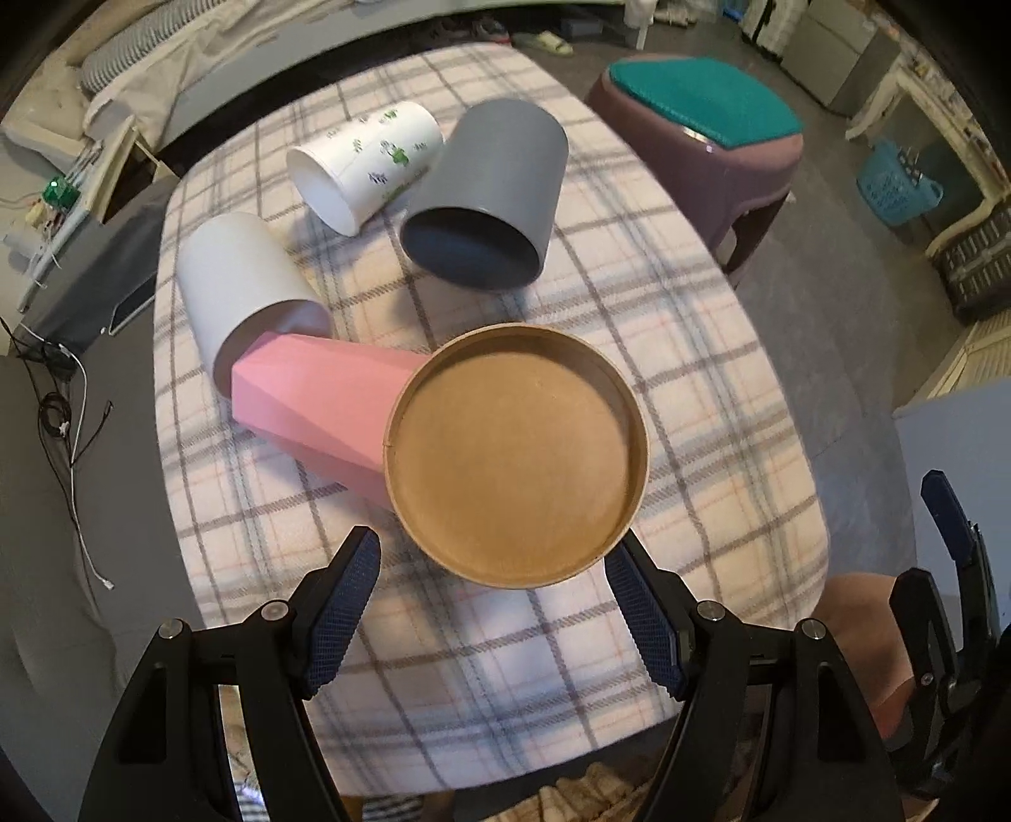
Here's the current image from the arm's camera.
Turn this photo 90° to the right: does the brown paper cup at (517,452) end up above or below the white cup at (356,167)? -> below
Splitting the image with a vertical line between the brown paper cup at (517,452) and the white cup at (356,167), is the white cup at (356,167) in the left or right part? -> left
